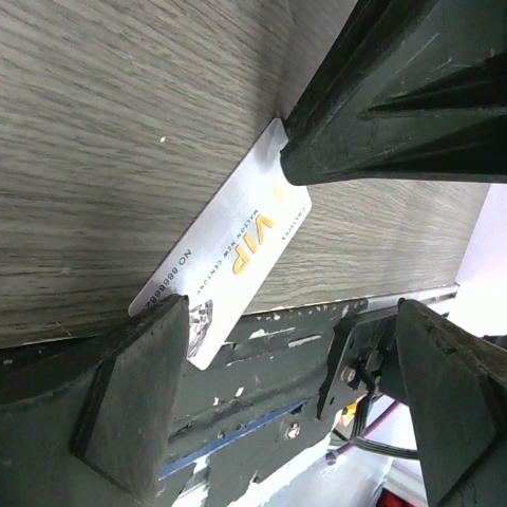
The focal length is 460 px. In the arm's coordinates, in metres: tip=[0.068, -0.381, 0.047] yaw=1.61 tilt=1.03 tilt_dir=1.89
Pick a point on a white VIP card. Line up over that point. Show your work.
White VIP card: pixel (214, 268)
Where the gripper would land: (212, 277)
Gap right in the picture ≈ 0.001 m
Gap up in the picture ≈ 0.003 m
Picture right, in the arm's axes = (cos(yaw), sin(yaw)) = (cos(1.61), sin(1.61)) = (-0.039, 0.999)
Picture up, in the arm's axes = (-sin(yaw), cos(yaw)) = (-0.999, -0.039)
Move = gap right · picture right + gap up · picture up = 0.001 · (-0.039, 0.999) + 0.003 · (-0.999, -0.039) = (-0.003, 0.001) m
New position = tip + move = (0.068, -0.381) + (-0.003, 0.001) = (0.065, -0.380) m
Length of the move = √((-0.003)² + 0.001²) = 0.003 m
Lined up to begin with (within 0.02 m)? 0.003 < 0.02, so yes
